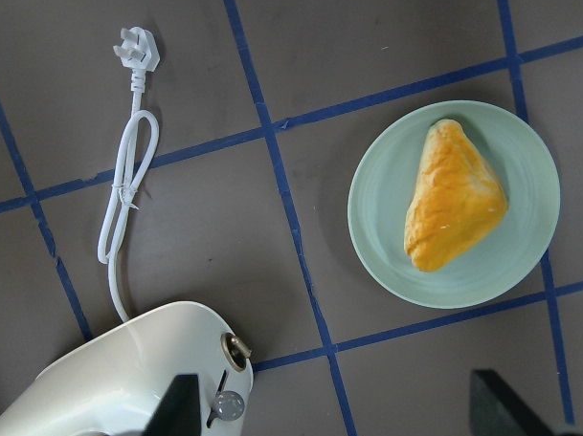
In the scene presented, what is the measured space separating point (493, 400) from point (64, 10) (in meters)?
0.461

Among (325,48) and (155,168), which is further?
(155,168)

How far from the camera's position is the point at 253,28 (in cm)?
41.1

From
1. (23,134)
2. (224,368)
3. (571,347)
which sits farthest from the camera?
(571,347)

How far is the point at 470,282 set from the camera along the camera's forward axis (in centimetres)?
44.9

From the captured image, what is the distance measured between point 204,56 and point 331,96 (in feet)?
0.411

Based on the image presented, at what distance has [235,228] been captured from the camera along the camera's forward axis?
0.454 metres

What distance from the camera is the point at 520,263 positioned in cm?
44.0

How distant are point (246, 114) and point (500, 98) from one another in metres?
0.244

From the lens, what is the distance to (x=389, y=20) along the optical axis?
406 mm

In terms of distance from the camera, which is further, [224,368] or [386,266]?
[386,266]

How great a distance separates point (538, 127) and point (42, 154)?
48.6 centimetres

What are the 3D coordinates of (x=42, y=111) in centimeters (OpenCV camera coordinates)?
(-24.0, -10.3, 43.2)

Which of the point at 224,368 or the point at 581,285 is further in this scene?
the point at 581,285

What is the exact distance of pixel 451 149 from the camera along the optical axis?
396 millimetres

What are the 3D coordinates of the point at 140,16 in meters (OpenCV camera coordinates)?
(-0.140, -0.186, 0.411)

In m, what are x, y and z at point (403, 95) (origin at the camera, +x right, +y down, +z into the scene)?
(0.107, -0.118, 0.420)

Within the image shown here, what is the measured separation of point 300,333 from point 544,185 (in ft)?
0.943

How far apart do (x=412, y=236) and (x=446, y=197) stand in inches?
1.97

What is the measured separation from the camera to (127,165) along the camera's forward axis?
43.1cm

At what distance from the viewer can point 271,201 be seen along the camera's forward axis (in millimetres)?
447

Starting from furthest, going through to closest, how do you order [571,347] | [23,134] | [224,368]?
1. [571,347]
2. [23,134]
3. [224,368]

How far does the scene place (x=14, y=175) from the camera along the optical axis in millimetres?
446
